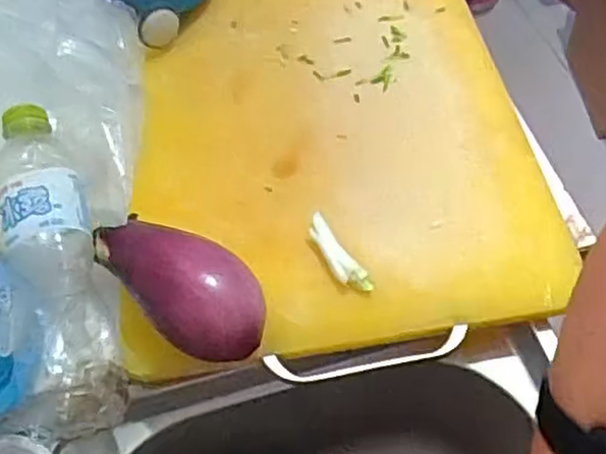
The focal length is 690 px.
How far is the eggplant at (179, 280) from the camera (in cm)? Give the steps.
Endpoints: (131, 216), (253, 354)
True span ≈ 12.2 cm
Apparent span = sqrt((253 - 131)^2 + (354 - 216)^2) = 184 px
Distance from the camera = focal length * true span / apparent span = 690 * 12.2 / 184 = 45.8 cm
